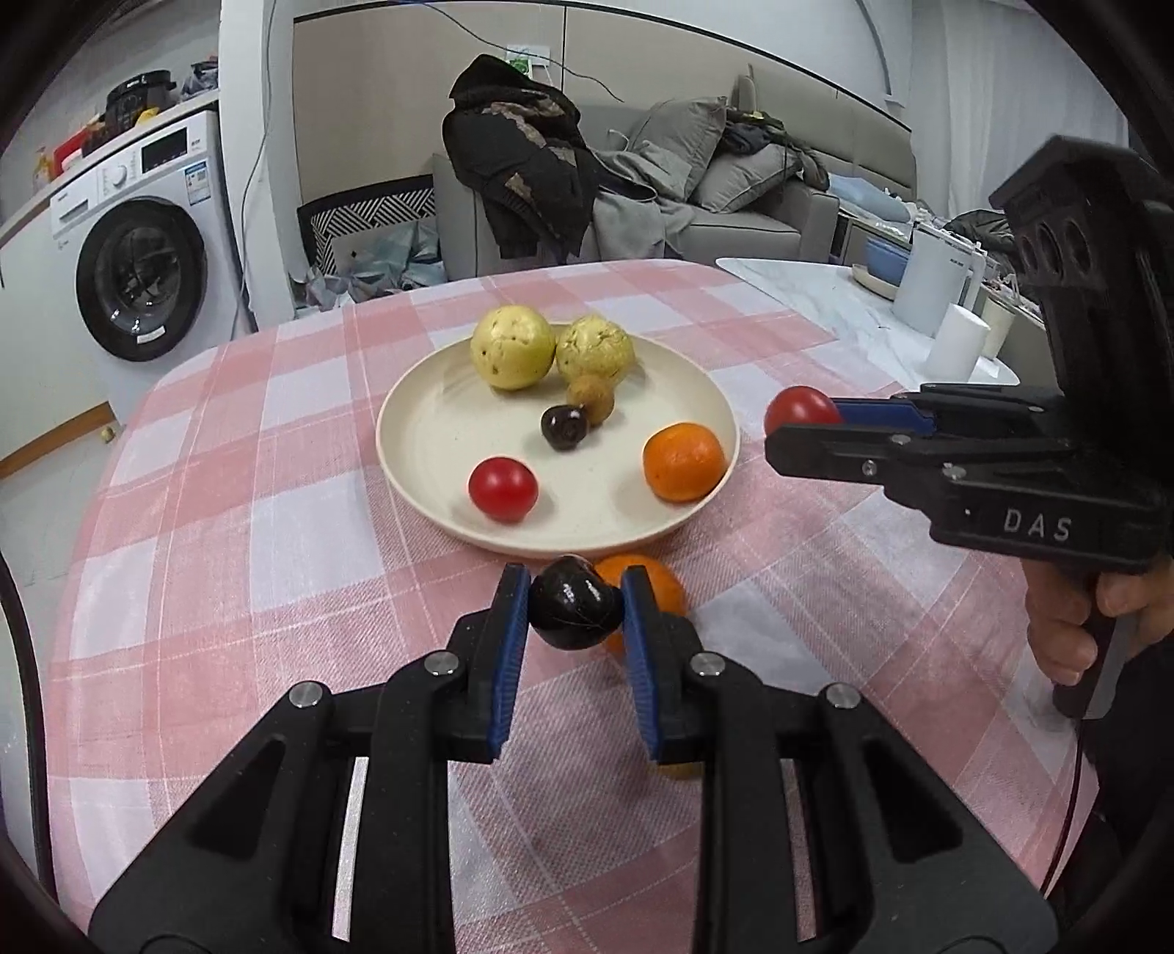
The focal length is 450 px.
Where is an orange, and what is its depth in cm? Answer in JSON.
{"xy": [682, 455], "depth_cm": 20.4}
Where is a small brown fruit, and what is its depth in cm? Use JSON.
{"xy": [588, 392], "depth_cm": 24.8}
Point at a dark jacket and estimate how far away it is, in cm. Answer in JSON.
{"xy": [515, 144], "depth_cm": 84.2}
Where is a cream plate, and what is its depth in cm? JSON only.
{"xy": [442, 419], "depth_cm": 26.4}
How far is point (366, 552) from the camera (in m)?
0.195
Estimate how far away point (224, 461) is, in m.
0.233
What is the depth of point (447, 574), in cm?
19.0
